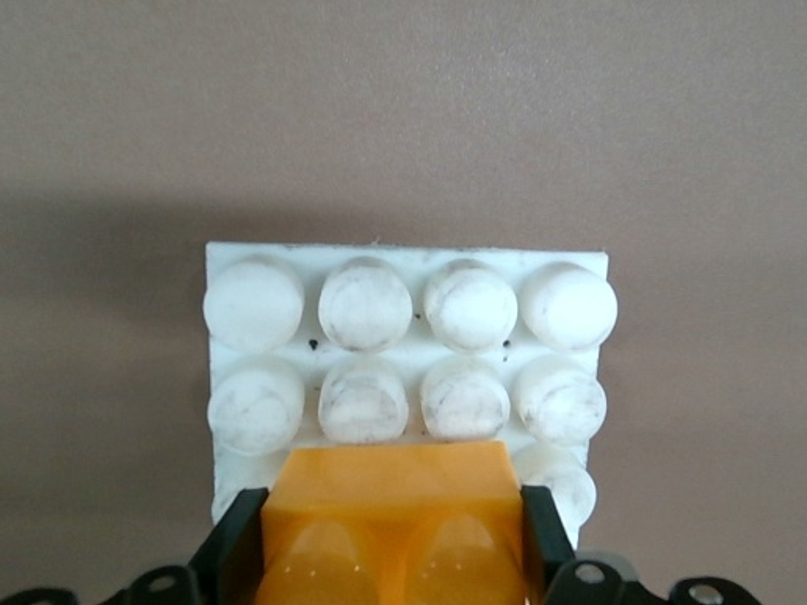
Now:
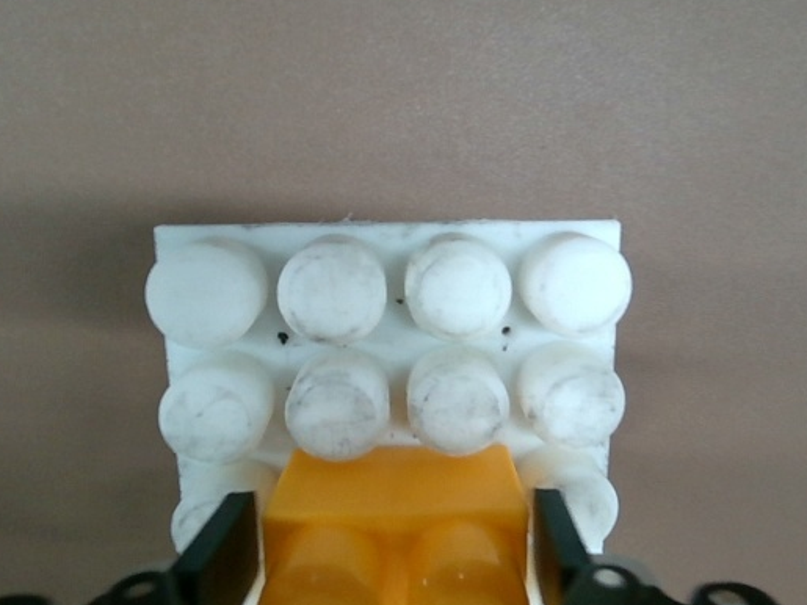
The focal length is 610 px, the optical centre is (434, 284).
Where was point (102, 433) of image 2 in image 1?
[133, 423]
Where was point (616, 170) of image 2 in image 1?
[601, 188]
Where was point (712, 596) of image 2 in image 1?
on the gripper
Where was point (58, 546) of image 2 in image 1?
[91, 525]
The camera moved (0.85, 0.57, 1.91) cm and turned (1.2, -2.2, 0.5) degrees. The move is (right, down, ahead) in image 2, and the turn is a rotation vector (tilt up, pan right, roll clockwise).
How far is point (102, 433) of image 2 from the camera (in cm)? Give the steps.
Same point in image 1: (133, 423)
Lens distortion: small
Corrected for the turn = (133, 423) rotated by (-1.2, 2.2, -0.5) degrees = (161, 436)
Parallax in x = 161 - 102 = 59 px
Pixels from centre = 161 - 434 = -273 px
Depth = (focal length * move right - pixels from centre * move ahead) / parallax = (610 * 0.85 - (-273) * 1.91) / 59 = (518.5 - (-521.43)) / 59 = 1039.93 / 59 = 17.6 cm
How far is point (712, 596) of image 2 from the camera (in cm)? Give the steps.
Same point in image 1: it moves with the camera, so can't triangulate
Depth ≈ 10.3 cm
